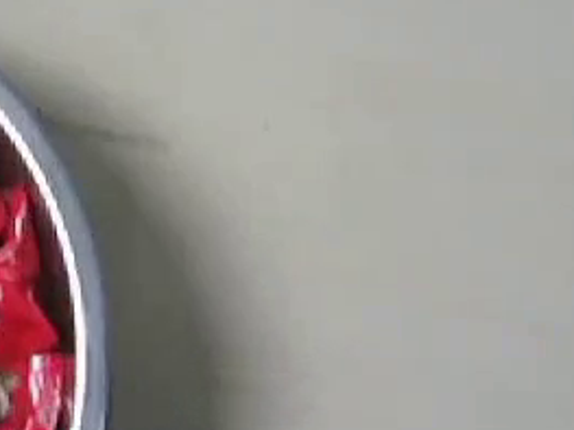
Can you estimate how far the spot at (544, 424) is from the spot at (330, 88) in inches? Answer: 4.3 inches
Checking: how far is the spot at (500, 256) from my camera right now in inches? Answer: 11.9 inches
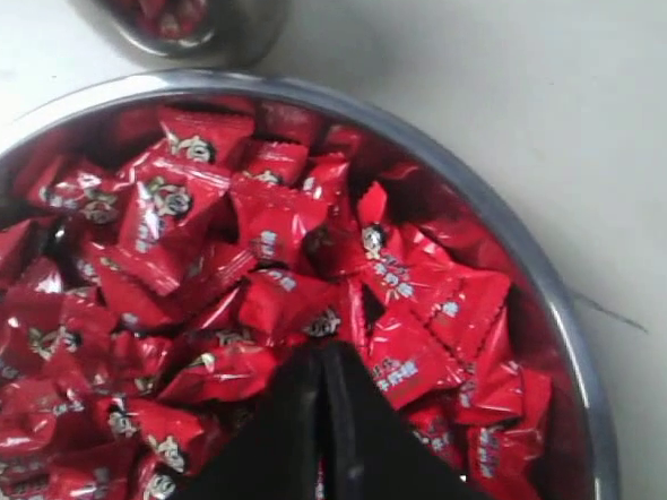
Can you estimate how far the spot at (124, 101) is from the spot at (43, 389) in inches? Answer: 3.8 inches
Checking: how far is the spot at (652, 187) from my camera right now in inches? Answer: 7.6 inches
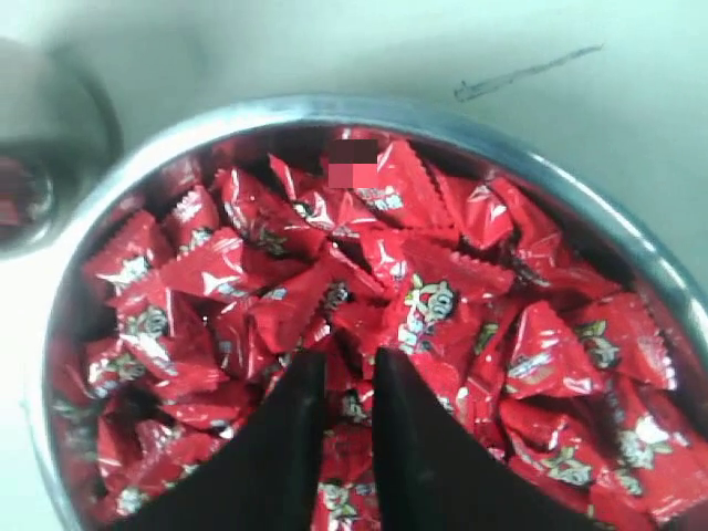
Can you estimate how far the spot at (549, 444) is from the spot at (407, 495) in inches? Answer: 4.2 inches
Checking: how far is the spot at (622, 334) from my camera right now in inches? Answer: 5.9 inches
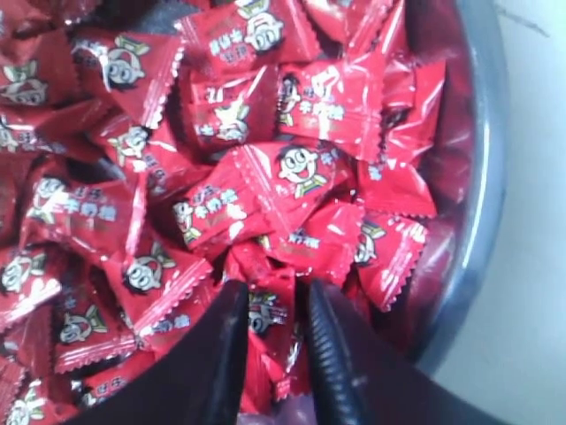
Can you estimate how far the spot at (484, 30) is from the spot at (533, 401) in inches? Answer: 5.2 inches
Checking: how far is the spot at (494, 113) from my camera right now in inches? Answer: 4.3 inches
